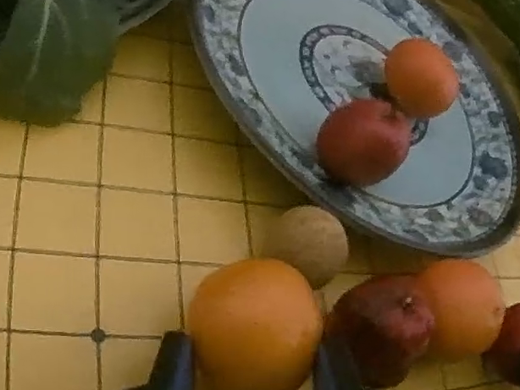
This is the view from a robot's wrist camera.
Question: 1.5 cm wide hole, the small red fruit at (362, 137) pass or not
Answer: nope

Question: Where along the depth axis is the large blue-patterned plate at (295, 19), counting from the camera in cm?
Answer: 21.6

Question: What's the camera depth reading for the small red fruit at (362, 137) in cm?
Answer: 16.2

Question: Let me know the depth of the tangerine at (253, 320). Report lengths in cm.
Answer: 11.4

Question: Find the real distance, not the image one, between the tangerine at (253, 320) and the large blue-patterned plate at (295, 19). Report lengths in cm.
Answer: 15.1

